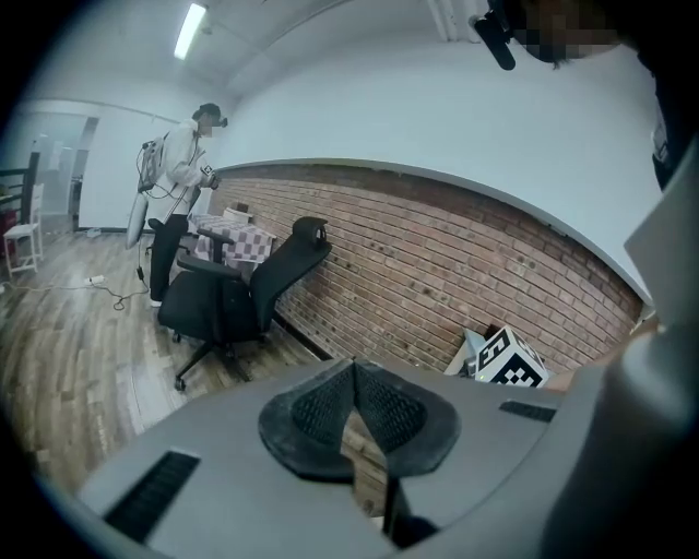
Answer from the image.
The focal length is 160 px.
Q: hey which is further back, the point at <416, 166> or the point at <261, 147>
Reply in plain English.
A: The point at <261, 147>, I'd say.
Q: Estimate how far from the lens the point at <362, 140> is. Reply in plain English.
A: That's 832 millimeters.
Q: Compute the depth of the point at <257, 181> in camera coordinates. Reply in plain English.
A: About 1609 millimeters.
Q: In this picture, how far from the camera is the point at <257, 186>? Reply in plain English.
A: The depth is 1609 millimeters.
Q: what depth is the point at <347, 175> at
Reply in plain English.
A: Close to 1049 millimeters.
